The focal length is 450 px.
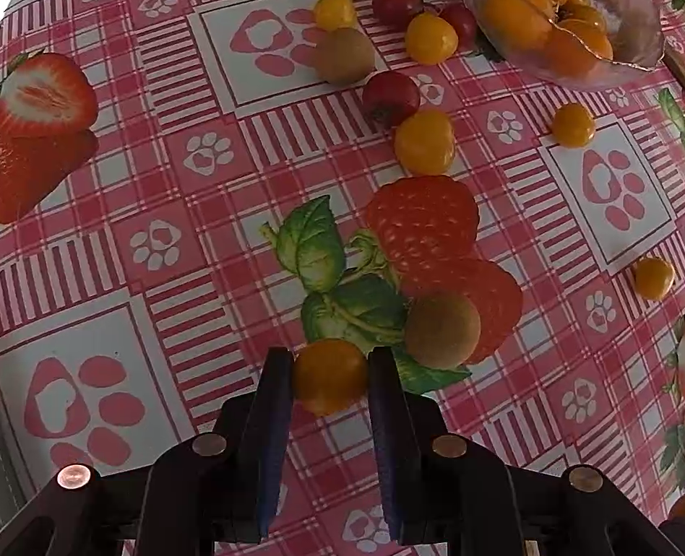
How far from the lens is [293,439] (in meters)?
0.142

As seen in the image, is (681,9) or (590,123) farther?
(681,9)

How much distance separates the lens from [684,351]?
177mm

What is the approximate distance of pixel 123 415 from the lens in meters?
0.134

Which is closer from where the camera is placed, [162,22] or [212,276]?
[212,276]

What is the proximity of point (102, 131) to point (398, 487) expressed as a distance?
164 millimetres

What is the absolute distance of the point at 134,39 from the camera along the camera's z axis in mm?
166

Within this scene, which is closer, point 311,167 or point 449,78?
point 311,167

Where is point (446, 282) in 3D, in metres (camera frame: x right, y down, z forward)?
(0.039, 0.002, 0.163)

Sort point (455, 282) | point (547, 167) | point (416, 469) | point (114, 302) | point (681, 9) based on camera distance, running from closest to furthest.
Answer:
point (416, 469), point (114, 302), point (455, 282), point (547, 167), point (681, 9)

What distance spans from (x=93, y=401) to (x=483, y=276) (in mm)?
150

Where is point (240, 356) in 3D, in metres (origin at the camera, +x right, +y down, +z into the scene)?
(-0.034, 0.026, 0.145)

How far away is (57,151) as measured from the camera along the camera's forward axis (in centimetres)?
14.8

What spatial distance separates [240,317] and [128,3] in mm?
164

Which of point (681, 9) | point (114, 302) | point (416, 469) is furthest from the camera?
point (681, 9)

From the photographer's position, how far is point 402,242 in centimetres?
16.4

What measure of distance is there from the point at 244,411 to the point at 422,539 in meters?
0.047

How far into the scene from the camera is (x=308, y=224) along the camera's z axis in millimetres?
159

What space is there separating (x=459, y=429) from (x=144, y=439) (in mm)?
110

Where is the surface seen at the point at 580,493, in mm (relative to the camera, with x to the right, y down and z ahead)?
(43, 39, 65)

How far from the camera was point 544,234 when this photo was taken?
6.91 inches

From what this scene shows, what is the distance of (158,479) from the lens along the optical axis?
6.9cm

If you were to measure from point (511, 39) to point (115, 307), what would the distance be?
197 mm
